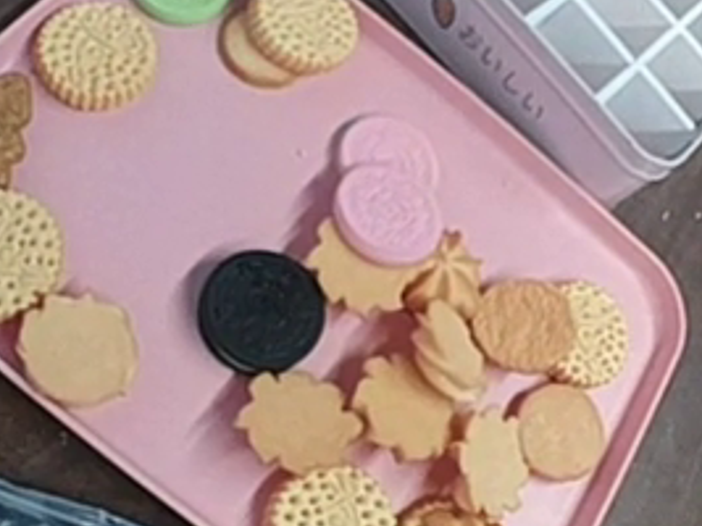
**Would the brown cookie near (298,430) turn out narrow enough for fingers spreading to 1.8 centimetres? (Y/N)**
N

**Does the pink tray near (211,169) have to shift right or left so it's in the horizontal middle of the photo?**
right

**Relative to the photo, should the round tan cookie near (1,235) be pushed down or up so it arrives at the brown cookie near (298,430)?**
down

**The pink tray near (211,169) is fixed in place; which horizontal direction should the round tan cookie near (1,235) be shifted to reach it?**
right

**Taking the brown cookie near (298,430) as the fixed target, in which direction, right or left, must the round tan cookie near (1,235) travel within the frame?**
right

